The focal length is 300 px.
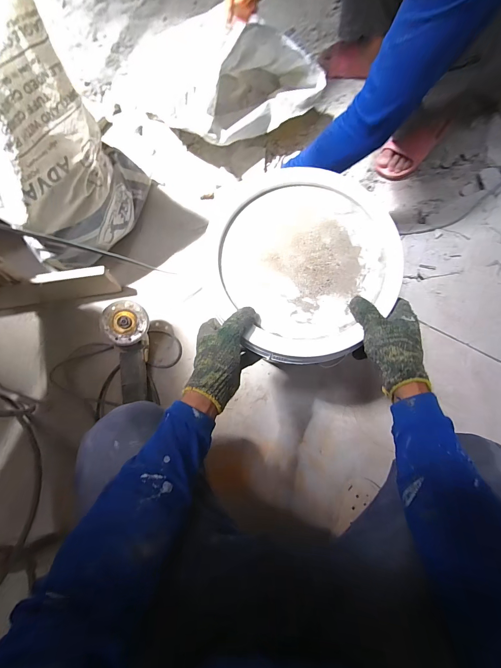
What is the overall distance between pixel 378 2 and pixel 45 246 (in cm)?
103.3

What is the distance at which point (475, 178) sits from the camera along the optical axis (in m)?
0.846

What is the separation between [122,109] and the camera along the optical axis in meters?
0.961

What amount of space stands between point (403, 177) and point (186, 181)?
64.2cm

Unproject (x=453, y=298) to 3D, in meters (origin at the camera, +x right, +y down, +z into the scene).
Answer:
(0.539, -0.093, 0.769)

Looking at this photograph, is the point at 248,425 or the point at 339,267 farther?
the point at 248,425

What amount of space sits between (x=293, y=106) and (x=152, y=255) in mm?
544

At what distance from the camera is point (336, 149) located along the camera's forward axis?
591mm

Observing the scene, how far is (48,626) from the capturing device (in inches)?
9.41

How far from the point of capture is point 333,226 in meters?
0.479

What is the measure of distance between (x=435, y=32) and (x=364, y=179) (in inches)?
17.56

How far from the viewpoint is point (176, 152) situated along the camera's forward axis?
925 mm

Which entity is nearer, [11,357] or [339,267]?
[339,267]

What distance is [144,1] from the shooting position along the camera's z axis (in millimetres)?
1063

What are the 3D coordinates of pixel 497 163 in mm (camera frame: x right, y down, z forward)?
(712, -487, 840)

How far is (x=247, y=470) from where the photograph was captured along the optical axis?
27.45 inches

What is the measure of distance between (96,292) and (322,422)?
0.666 meters

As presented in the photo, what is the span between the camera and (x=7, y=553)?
0.573m

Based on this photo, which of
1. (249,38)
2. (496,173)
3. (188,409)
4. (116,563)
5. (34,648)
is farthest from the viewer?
(496,173)

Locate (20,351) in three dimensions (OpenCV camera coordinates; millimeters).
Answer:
(-572, 47, 780)

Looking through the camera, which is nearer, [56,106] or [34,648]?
[34,648]

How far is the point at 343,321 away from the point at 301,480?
0.447 m

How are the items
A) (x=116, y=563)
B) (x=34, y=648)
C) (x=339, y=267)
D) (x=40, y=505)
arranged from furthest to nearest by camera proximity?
(x=40, y=505), (x=339, y=267), (x=116, y=563), (x=34, y=648)
